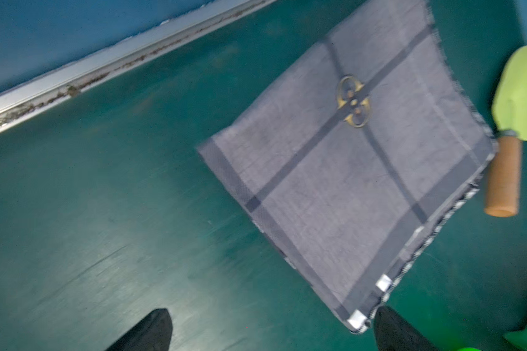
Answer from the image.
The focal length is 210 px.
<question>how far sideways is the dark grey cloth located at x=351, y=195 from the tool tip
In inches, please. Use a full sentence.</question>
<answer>The off-center distance of the dark grey cloth located at x=351, y=195 from the gripper centerline is 2.7 inches right.</answer>
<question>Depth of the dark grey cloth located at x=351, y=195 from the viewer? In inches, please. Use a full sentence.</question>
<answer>Seen from the camera, the dark grey cloth located at x=351, y=195 lies at a depth of 7.4 inches.</answer>
